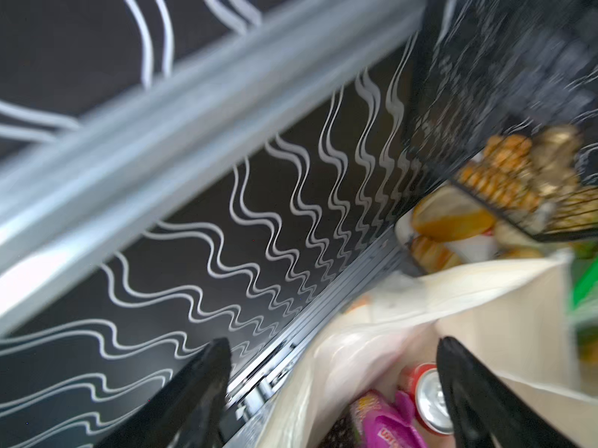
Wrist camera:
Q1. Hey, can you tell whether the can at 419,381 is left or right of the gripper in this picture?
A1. Right.

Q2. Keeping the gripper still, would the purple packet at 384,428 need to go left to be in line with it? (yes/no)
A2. Yes.

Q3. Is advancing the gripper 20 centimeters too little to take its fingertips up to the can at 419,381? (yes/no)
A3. No.

